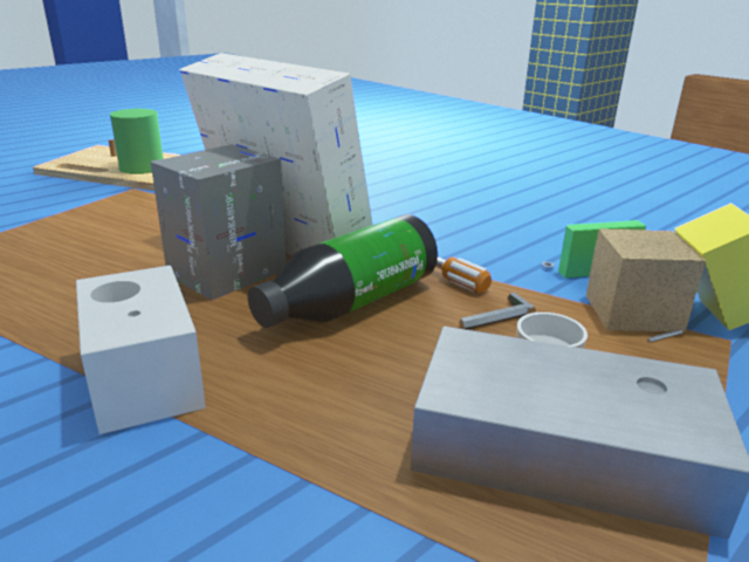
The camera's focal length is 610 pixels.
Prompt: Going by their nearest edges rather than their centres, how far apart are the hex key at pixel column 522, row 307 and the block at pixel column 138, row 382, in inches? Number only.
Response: 7.5

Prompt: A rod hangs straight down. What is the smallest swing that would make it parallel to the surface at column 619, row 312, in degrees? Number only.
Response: 0

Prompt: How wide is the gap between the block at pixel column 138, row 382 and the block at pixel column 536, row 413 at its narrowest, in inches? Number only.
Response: 5.1

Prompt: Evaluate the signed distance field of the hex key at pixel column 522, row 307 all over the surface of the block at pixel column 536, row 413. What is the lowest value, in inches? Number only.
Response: 2.6

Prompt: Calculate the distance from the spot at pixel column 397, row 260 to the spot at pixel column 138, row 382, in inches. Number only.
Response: 8.2

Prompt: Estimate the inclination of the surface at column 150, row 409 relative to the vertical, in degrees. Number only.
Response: 0

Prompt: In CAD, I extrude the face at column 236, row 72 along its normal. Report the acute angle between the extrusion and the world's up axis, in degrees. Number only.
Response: 13

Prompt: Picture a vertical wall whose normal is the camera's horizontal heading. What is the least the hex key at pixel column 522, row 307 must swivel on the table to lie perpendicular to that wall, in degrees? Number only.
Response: 65

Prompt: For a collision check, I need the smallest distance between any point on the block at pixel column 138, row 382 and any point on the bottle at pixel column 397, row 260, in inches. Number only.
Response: 1.8

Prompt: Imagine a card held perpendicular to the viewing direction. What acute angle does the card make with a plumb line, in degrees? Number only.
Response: 27

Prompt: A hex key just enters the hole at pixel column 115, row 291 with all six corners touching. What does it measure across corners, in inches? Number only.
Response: 1.2

